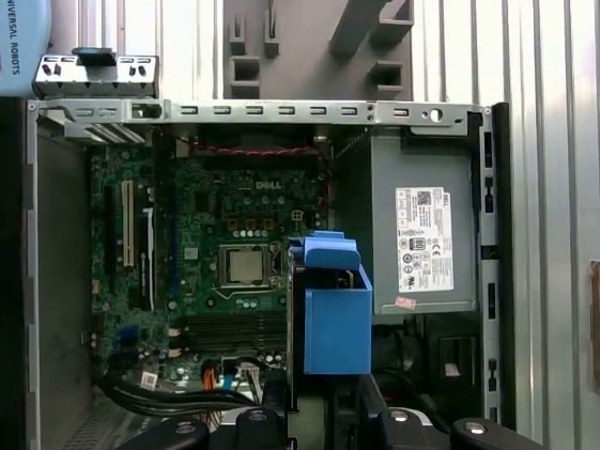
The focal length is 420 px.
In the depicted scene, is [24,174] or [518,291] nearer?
[24,174]

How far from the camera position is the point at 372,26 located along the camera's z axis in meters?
0.40

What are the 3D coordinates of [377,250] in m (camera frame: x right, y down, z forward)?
(0.057, 0.019, 0.313)

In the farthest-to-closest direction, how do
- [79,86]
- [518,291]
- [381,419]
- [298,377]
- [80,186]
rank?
[518,291]
[80,186]
[79,86]
[298,377]
[381,419]

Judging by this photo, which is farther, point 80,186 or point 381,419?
point 80,186

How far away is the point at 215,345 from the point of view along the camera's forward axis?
43.3cm

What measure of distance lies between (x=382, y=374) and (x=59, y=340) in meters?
0.32

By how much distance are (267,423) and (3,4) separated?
476 millimetres

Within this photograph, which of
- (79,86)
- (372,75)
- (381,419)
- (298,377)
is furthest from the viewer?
(372,75)

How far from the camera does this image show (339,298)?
12.1 centimetres

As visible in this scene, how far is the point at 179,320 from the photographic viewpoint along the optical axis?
0.43 m

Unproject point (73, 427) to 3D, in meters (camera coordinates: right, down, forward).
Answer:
(-0.200, 0.179, 0.371)

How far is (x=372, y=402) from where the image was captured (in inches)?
4.76

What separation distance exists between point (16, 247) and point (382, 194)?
251 millimetres

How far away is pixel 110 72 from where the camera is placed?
31.7 cm

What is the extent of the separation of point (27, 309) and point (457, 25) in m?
0.51

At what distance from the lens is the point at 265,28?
1.428 ft

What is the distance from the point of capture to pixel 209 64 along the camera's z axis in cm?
45.4

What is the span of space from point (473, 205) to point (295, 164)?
160mm

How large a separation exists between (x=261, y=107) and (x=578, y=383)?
497 mm

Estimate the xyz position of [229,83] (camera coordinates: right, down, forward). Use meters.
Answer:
(-0.070, -0.140, 0.417)

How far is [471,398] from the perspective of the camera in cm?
33.7

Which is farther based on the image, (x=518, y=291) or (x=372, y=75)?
(x=518, y=291)
